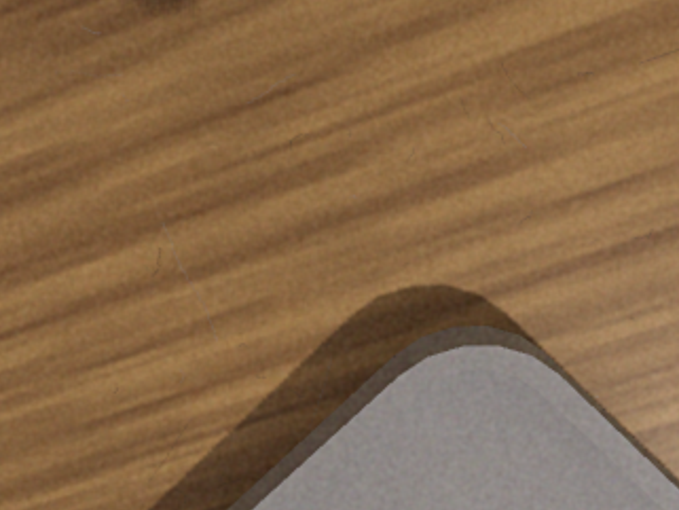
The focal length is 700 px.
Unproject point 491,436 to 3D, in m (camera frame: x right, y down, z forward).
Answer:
(0.035, 0.042, 0.161)

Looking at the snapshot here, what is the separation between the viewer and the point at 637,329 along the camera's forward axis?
6.14 inches

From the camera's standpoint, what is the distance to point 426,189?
5.78 inches

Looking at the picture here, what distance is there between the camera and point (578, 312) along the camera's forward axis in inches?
6.09

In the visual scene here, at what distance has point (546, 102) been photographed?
142 millimetres

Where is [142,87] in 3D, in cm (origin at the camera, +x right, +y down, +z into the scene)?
(-3.9, -3.3, 14.1)

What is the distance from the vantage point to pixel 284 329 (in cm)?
15.6

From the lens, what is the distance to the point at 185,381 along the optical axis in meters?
0.160

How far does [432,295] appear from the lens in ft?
0.504

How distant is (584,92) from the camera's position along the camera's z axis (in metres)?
0.141

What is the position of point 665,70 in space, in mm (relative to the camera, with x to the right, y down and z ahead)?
(65, -36, 140)

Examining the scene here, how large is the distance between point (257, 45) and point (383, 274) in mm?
54

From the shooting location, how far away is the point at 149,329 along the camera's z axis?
0.514ft

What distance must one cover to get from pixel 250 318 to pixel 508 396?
0.061 m
